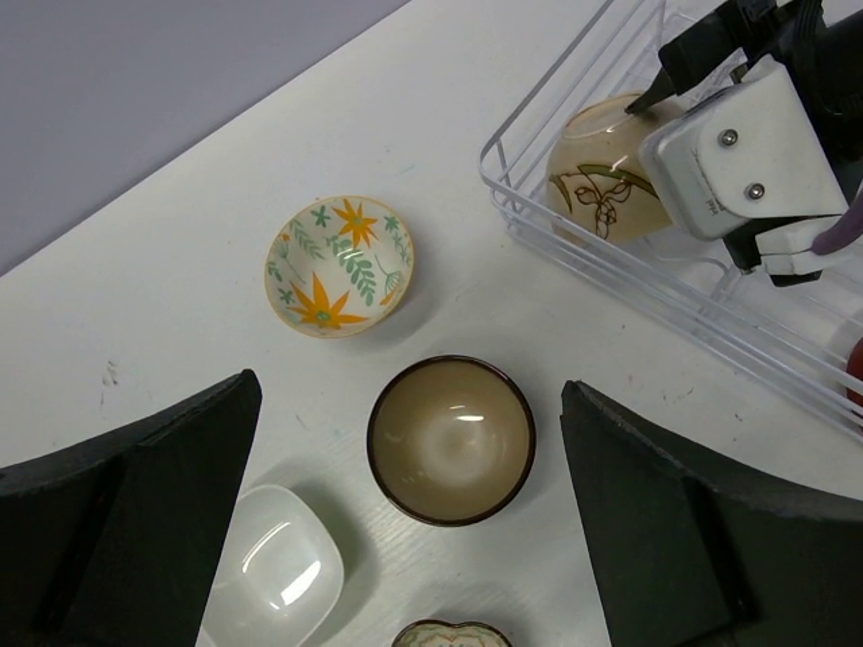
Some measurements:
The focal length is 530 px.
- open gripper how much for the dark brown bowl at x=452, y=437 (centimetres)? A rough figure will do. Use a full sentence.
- The dark brown bowl at x=452, y=437 has a width of 11 centimetres.
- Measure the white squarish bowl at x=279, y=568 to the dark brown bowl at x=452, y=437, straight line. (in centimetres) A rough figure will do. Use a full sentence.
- The distance of the white squarish bowl at x=279, y=568 from the dark brown bowl at x=452, y=437 is about 16 centimetres.
